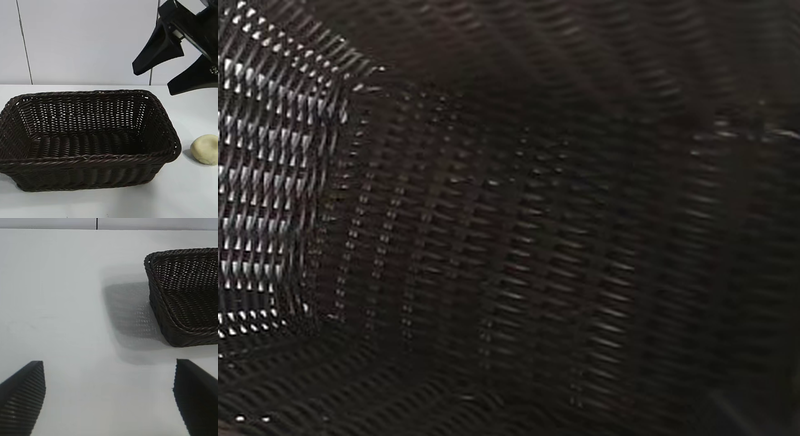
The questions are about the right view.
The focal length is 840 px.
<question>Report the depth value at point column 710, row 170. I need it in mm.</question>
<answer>Estimated at 319mm.</answer>
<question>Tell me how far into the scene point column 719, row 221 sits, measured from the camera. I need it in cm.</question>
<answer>Roughly 31.3cm from the viewpoint.</answer>
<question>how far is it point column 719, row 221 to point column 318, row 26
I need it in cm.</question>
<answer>It's about 19.0cm.</answer>
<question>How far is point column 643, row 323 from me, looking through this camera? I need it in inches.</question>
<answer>Depth: 12.4in.</answer>
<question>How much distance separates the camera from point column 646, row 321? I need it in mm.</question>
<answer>Somewhere near 315mm.</answer>
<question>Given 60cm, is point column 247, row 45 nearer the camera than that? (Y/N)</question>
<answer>Y</answer>
